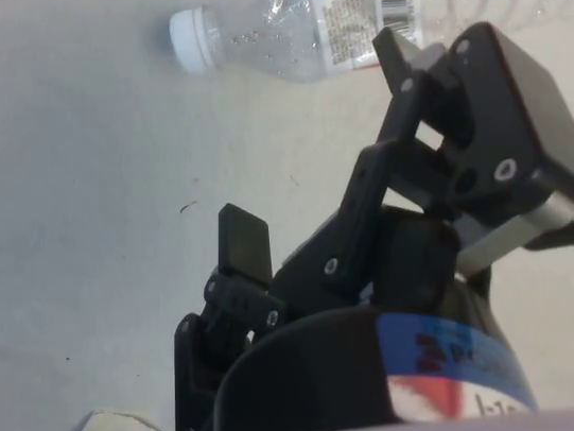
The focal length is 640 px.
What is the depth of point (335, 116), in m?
0.408
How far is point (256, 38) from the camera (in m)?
0.316
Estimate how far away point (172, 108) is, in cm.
40.4
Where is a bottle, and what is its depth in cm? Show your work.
Location: (301, 21)
Opposite edges: (171, 20), (541, 20)
Size in the image = 541 - 171 = 370 px
True size ~ 17.9 cm
Distance = focal length * true size / size in the image = 640 * 17.9 / 370 = 31.0 cm
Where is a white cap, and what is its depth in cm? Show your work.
Location: (188, 32)
Opposite edges: (173, 46), (207, 39)
Size in the image = sqrt((207 - 173)**2 + (46 - 39)**2) = 35 px
True size ~ 1.8 cm
Distance = focal length * true size / size in the image = 640 * 1.8 / 35 = 32.9 cm
